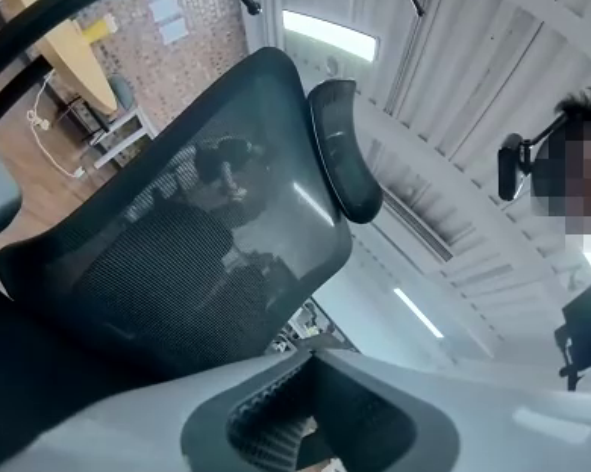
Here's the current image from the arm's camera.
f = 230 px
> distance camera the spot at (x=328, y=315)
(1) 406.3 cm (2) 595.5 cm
1
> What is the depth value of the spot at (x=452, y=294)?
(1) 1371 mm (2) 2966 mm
2
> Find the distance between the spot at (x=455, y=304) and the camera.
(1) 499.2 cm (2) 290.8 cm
2
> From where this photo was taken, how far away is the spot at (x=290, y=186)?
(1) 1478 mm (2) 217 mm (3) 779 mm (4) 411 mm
4
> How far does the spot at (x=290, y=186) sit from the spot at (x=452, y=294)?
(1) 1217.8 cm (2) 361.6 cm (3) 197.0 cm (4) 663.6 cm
2
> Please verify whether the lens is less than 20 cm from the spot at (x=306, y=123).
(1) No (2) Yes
1
